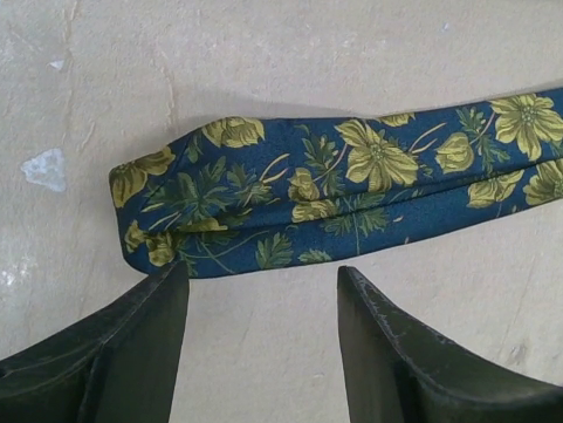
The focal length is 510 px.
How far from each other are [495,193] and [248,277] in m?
0.13

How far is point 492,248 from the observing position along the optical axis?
0.927ft

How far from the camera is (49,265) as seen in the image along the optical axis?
0.697 feet

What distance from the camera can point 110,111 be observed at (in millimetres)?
203

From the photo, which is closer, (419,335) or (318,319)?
(419,335)

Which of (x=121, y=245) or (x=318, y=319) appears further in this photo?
(x=318, y=319)

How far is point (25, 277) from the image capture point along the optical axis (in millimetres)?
211

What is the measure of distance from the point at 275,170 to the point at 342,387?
0.14m

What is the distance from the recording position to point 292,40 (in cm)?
21.8

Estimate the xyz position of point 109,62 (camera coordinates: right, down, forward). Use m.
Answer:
(-0.068, -0.059, 0.198)

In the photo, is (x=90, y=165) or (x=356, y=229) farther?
(x=356, y=229)

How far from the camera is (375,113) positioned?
23.9cm

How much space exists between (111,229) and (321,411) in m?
0.15

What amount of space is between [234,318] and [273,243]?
1.80 inches

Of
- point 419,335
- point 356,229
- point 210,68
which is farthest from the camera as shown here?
point 356,229

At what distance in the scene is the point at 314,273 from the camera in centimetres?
25.2

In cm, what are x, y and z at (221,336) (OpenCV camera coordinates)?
(-2.9, 6.0, 24.6)

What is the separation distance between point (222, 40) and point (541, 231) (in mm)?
210

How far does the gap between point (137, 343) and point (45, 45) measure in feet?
0.47

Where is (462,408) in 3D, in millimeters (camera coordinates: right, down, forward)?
(16, 18, 46)

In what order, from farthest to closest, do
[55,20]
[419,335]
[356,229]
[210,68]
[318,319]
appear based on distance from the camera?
[318,319] > [356,229] > [210,68] > [55,20] > [419,335]

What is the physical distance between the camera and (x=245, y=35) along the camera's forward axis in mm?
211

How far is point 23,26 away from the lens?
0.611ft
